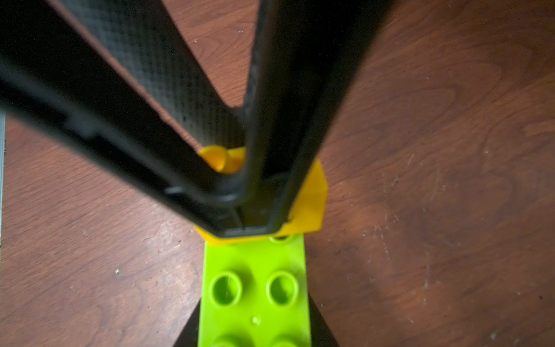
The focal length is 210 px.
[request] What's the distance between the spot at pixel (x=435, y=287) and the spot at pixel (x=152, y=289)? In m, please.
[reply] 0.156
[request] distance camera the spot at pixel (x=37, y=181)
In m, please.
[reply] 0.153
[request] What's nearer the camera in this picture, the spot at pixel (x=435, y=287) or the spot at pixel (x=224, y=10)?
[reply] spot at pixel (x=435, y=287)
[request] If I'm looking through this camera, how far away is the spot at pixel (x=152, y=289)? In m, please.
[reply] 0.122
[request] I want to know how far the spot at pixel (x=490, y=124) is from the camera. In m, please.
[reply] 0.145
[request] please estimate depth for the spot at pixel (x=382, y=72)
In m, please.
[reply] 0.164
[request] Range to the spot at pixel (x=487, y=118)? In m, please.
[reply] 0.147
